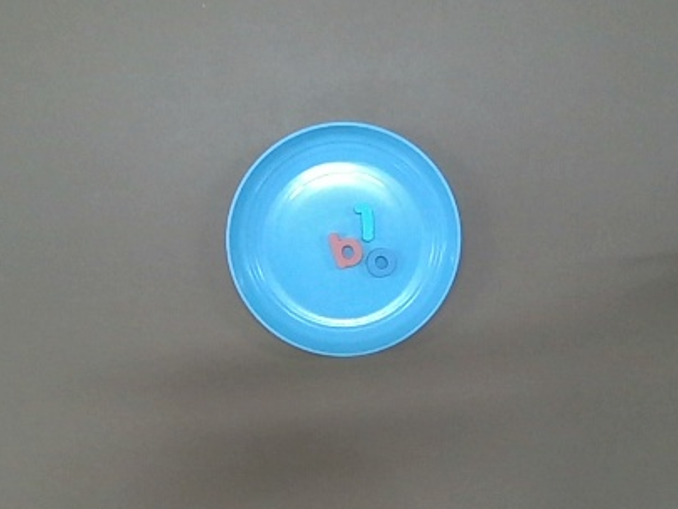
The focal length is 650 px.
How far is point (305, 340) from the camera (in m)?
0.566
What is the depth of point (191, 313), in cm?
58.1
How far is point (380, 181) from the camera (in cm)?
55.7
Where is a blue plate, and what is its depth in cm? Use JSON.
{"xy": [342, 230], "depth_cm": 56.3}
